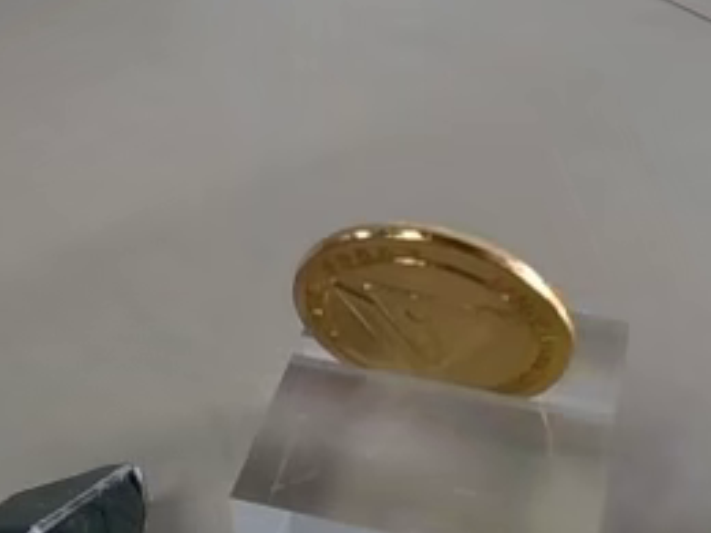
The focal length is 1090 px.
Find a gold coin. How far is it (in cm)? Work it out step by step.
Position in the image: (436, 307)
Edges: (297, 278), (576, 332)
Span in the image = sqrt((576 - 297)^2 + (332 - 278)^2) = 284 px
Physical span ≈ 2.6 cm
Depth = focal length * physical span / span in the image = 1090 * 2.6 / 284 = 10.0 cm
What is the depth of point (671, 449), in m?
0.12
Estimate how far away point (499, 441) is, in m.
0.10
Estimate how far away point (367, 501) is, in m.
0.10
